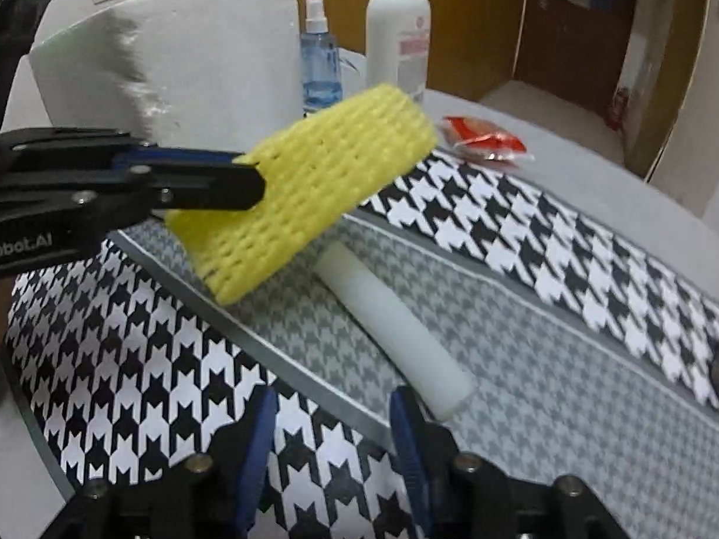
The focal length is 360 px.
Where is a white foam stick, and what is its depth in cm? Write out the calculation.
Position in the image: (410, 346)
Opposite edges: (376, 342), (411, 313)
Span in the image = √((411 − 376)² + (342 − 313)²) = 45 px
Physical span ≈ 2.1 cm
Depth = focal length × physical span ÷ span in the image = 360 × 2.1 ÷ 45 = 16.8 cm
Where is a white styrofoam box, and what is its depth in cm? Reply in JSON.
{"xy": [199, 65], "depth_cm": 17.8}
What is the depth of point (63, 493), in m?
0.118
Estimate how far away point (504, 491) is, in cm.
6.2
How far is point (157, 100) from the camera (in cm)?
17.5
